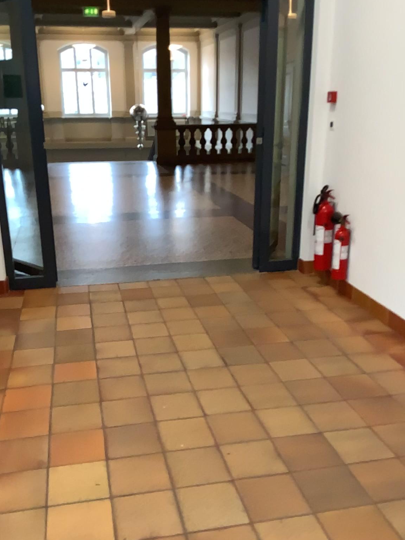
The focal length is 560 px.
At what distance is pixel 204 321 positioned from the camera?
3.97 metres

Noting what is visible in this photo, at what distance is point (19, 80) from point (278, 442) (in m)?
3.22

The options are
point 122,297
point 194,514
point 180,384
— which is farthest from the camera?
point 122,297

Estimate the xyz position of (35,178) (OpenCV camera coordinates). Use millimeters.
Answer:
(-1319, -724, 4369)

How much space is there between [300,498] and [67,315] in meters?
2.34

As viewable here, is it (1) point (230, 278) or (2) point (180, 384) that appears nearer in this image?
(2) point (180, 384)

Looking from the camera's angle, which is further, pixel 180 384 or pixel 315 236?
pixel 315 236

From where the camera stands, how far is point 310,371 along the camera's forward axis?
326cm

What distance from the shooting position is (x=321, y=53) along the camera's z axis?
453cm

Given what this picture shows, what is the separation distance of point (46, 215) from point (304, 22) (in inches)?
103

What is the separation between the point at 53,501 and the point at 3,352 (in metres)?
1.46

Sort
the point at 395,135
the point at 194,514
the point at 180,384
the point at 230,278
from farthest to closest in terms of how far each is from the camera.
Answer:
the point at 230,278, the point at 395,135, the point at 180,384, the point at 194,514

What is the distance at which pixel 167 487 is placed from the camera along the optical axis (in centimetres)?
227

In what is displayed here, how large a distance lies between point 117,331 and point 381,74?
2471 millimetres

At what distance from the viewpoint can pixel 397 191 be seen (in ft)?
11.9

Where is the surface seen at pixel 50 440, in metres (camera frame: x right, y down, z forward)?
(-0.70, 0.79, 2.56)

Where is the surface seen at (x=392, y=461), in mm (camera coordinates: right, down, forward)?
(831, 838, 2455)

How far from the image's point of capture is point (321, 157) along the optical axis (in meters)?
4.74

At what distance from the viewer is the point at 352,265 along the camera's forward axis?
4.41 m

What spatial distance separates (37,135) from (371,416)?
10.4ft

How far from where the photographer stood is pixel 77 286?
4.63 meters

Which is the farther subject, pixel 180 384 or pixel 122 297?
pixel 122 297

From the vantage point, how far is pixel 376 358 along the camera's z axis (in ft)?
11.2
